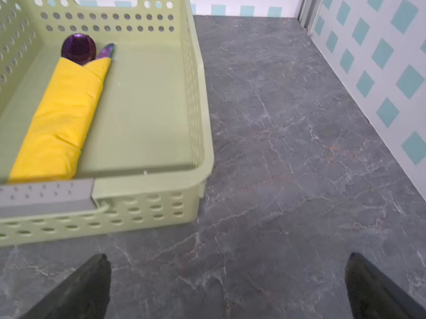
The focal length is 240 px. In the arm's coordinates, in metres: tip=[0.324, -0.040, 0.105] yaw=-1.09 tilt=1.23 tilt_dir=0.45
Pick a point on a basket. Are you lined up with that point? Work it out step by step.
Basket: at (150, 203)
Spot straight below the gripper: (212, 317)
Offset right in the image: about -0.046 m
Offset up in the image: about 0.052 m
Image right, in the arm's axes = (cos(yaw), sin(yaw)) = (cos(-1.09), sin(-1.09)) = (0.462, -0.887)
Image up, in the arm's axes = (-sin(yaw), cos(yaw)) = (0.887, 0.462)
Move = offset right * image right + offset up * image up = -0.046 * (0.462, -0.887) + 0.052 * (0.887, 0.462) = (0.025, 0.065) m
Target = tip + move = (0.324, -0.040) + (0.025, 0.065) = (0.349, 0.025) m
Distance to move = sqrt(0.025^2 + 0.065^2) = 0.070 m
Lined up (within 0.02 m)? 0.070 >= 0.02, so no
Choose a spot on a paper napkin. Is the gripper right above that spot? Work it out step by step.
Paper napkin: at (58, 121)
Spot straight below the gripper: (212, 317)
Offset right in the image: about -0.152 m
Offset up in the image: about 0.138 m
Image right, in the arm's axes = (cos(yaw), sin(yaw)) = (cos(-1.09), sin(-1.09)) = (0.462, -0.887)
Image up, in the arm's axes = (-sin(yaw), cos(yaw)) = (0.887, 0.462)
Move = offset right * image right + offset up * image up = -0.152 * (0.462, -0.887) + 0.138 * (0.887, 0.462) = (0.052, 0.199) m
Target = tip + move = (0.324, -0.040) + (0.052, 0.199) = (0.376, 0.159) m
Distance to move = sqrt(0.052^2 + 0.199^2) = 0.206 m
Lined up (within 0.02 m)? 0.206 >= 0.02, so no
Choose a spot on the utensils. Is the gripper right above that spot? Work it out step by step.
Utensils: at (78, 48)
Spot straight below the gripper: (212, 317)
Offset right in the image: about -0.178 m
Offset up in the image: about 0.249 m
Image right, in the arm's axes = (cos(yaw), sin(yaw)) = (cos(-1.09), sin(-1.09)) = (0.462, -0.887)
Image up, in the arm's axes = (-sin(yaw), cos(yaw)) = (0.887, 0.462)
Move = offset right * image right + offset up * image up = -0.178 * (0.462, -0.887) + 0.249 * (0.887, 0.462) = (0.139, 0.273) m
Target = tip + move = (0.324, -0.040) + (0.139, 0.273) = (0.463, 0.233) m
Distance to move = sqrt(0.139^2 + 0.273^2) = 0.306 m
Lined up (within 0.02 m)? 0.306 >= 0.02, so no
